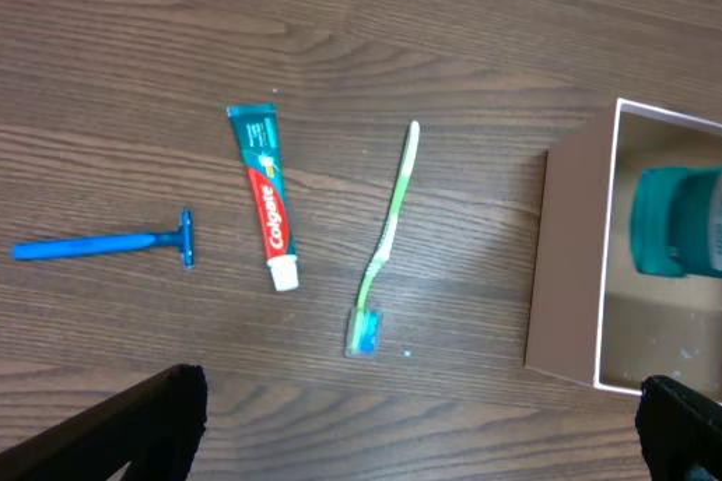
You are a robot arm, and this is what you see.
Q1. Bucketing x into two bins where bin 0 is the right half, which does the toothpaste tube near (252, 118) fall in, column 0 or column 1?
A1. column 1

Q2. If the hand sits mid-frame, which side of it, left or right, has less room to spare because of the toothpaste tube?
A2. left

